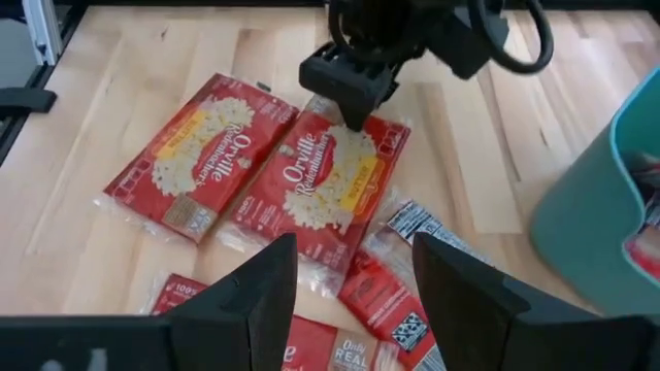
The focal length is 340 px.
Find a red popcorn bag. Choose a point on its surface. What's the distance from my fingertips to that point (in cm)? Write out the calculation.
Where the fingertips would meet: pixel (359, 244), depth ≈ 10.9 cm
Red popcorn bag: pixel (179, 181), depth ≈ 28.6 cm
Forward = object depth − fingertip depth = 28.6 − 10.9 = 17.7 cm
Right of the fingertips ≈ -13.6 cm
Down from the fingertips ≈ -2.3 cm
Straight-line distance = √(forward² + right² + down²) = √(17.7² + (-13.6)² + (-2.3)²) = 22.4 cm
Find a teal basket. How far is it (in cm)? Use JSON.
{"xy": [588, 217], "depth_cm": 20.8}
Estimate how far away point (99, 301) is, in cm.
24.7
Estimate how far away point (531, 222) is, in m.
0.28
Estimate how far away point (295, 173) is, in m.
0.29
